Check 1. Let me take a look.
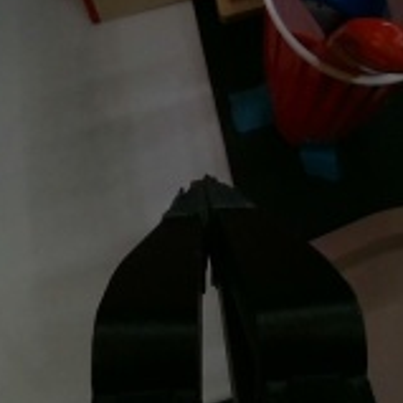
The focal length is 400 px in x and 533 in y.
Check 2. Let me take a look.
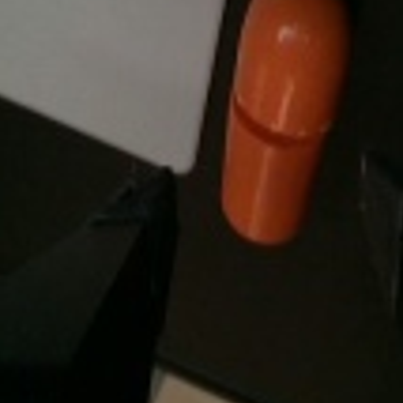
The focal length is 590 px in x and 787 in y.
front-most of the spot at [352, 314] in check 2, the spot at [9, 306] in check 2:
The spot at [9, 306] in check 2.
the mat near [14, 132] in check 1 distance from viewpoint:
33cm.
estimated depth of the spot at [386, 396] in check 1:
26cm.
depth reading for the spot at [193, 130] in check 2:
29cm.
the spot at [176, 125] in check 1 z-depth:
32cm.
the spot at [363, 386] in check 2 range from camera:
34cm.
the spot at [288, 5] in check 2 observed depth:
22cm.
